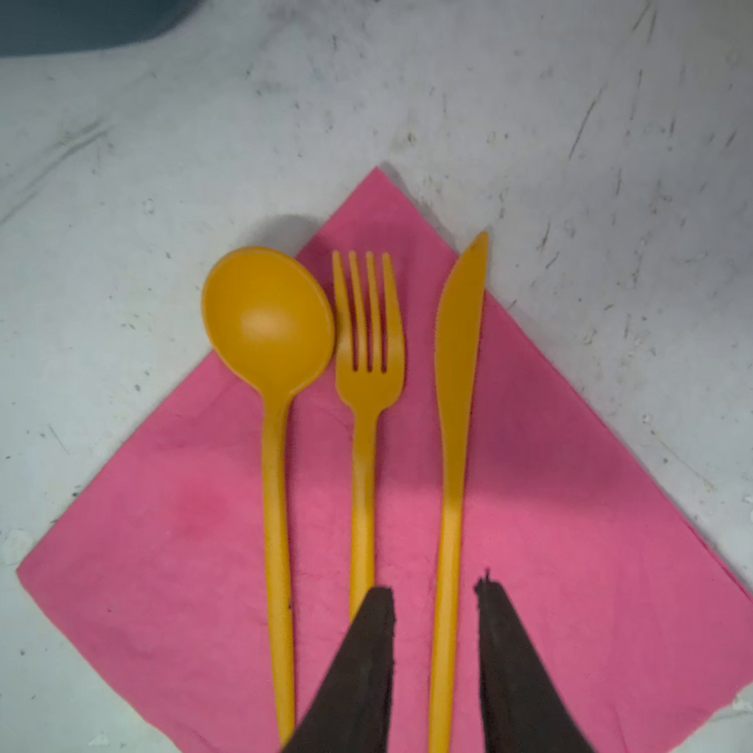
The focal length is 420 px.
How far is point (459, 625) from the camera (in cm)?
14.9
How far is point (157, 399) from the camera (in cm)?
15.1
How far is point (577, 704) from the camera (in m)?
0.149
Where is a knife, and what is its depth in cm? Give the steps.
Pixel: (459, 339)
Opposite edges: (429, 714), (465, 251)
Size in the image = √((465 − 429)² + (714 − 251)²) = 464 px
Real size ≈ 15.1 cm
Distance = focal length × real size ÷ size in the image = 420 × 15.1 ÷ 464 = 13.7 cm
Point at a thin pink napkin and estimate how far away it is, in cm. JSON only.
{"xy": [553, 554], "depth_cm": 14.3}
